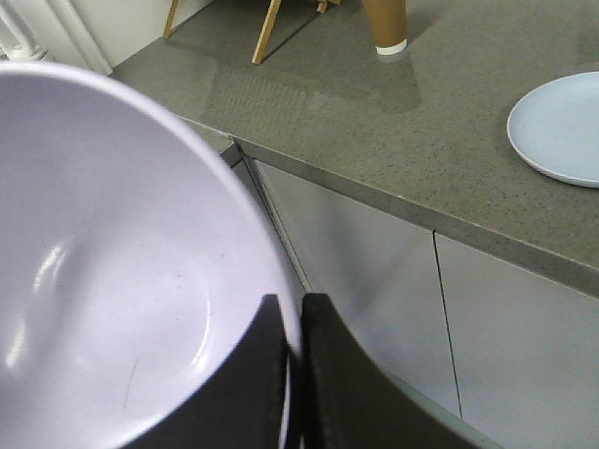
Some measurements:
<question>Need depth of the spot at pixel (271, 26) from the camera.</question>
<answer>Approximately 105.0 centimeters.</answer>
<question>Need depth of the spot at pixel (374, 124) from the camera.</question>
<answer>Approximately 79.8 centimeters.</answer>
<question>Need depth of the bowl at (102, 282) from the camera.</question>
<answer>Approximately 17.1 centimeters.</answer>
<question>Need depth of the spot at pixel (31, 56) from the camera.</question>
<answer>Approximately 101.7 centimeters.</answer>
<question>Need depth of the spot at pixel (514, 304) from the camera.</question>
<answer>Approximately 67.1 centimeters.</answer>
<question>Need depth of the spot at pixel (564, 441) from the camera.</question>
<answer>Approximately 85.6 centimeters.</answer>
